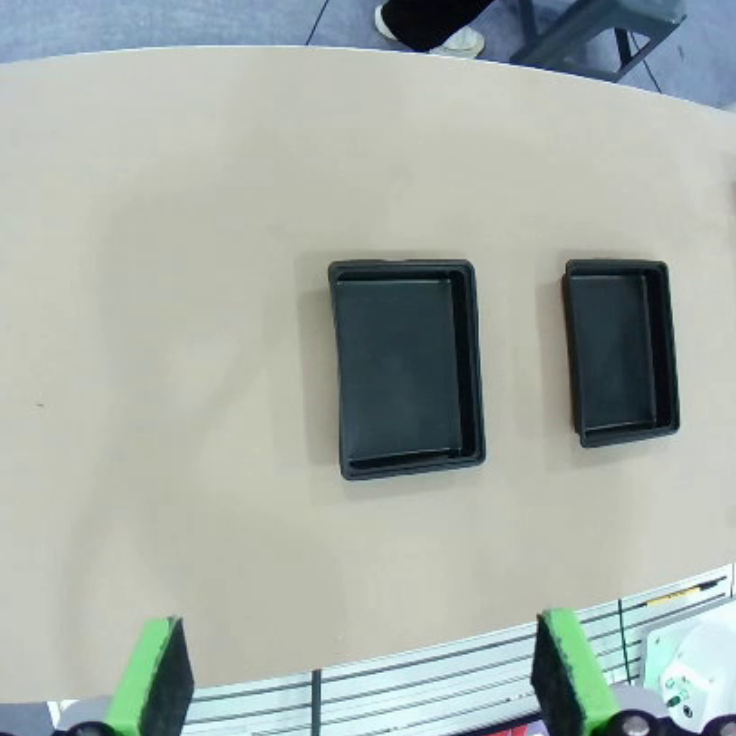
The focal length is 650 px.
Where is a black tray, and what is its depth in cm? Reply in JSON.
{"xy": [403, 314], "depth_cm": 59.9}
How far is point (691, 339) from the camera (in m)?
0.699
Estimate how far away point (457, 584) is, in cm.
63.4
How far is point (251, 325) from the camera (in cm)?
56.1
